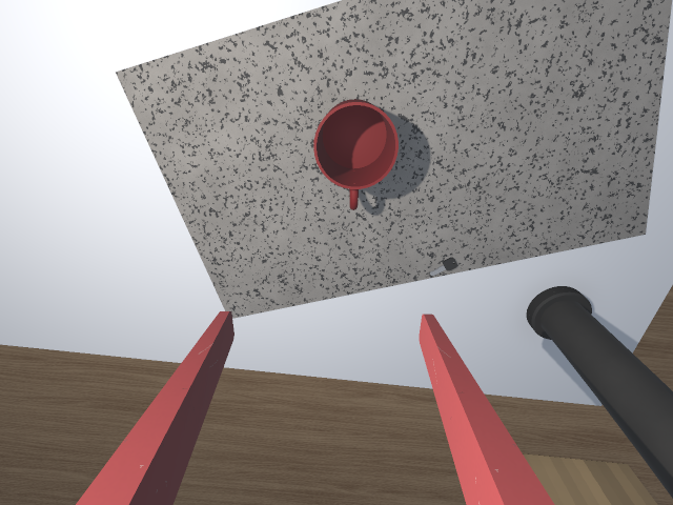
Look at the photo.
1. I want to know how far the point at (37, 94) is from the camera.
a) 45.6 cm
b) 12.3 cm
c) 23.6 cm
a
2. Quick one: depth of the key near (446, 265)?
a) 110.5 cm
b) 53.6 cm
b
3. depth from camera for the mug near (355, 146)
a) 21.9 cm
b) 46.6 cm
b
4. Estimate depth: the point at (220, 501).
a) 44.9 cm
b) 21.7 cm
c) 193.5 cm
d) 93.2 cm
c
5. please estimate depth for the point at (73, 185)
a) 166.9 cm
b) 50.6 cm
c) 91.9 cm
b
